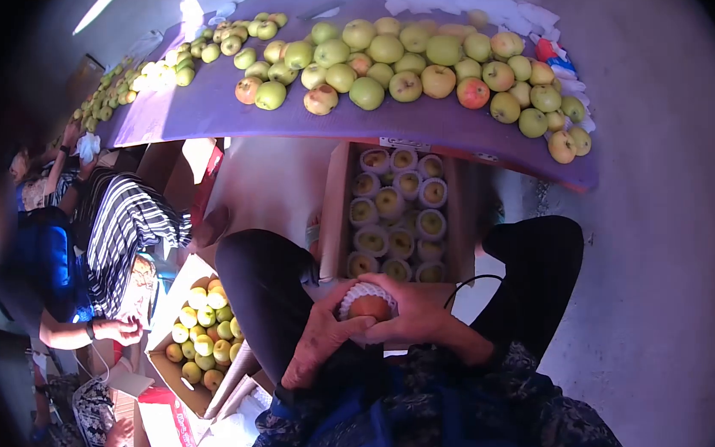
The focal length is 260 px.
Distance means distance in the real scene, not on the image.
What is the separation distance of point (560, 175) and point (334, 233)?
1.748 ft

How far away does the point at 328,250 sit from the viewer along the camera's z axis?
2.040ft

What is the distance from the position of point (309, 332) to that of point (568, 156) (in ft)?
1.792

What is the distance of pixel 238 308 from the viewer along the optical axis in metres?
0.369

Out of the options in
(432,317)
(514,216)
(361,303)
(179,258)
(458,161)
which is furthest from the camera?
(179,258)

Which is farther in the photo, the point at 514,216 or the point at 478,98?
the point at 514,216

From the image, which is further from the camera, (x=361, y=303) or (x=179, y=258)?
(x=179, y=258)

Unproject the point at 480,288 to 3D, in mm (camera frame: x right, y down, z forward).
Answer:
(414, 218, 802)

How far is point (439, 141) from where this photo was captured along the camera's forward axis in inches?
18.52

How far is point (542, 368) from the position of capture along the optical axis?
48.7cm

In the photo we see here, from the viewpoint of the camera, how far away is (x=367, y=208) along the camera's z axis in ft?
2.236

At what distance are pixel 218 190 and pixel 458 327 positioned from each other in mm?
1019

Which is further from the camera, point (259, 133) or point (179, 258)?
point (179, 258)

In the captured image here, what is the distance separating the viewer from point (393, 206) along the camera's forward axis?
2.247 ft

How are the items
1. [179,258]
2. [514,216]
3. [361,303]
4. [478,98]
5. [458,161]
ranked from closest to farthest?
[361,303] → [478,98] → [458,161] → [514,216] → [179,258]

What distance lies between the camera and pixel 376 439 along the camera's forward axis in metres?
0.165

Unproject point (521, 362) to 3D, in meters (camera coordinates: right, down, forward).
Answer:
(0.215, 0.183, 0.262)

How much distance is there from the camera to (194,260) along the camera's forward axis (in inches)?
25.12

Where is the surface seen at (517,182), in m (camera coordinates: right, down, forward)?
(0.608, -0.166, 0.862)

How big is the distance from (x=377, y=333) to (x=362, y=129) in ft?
1.203

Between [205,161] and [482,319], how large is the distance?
1032 mm

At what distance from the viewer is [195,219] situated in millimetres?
885

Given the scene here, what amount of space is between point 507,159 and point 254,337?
56.3cm
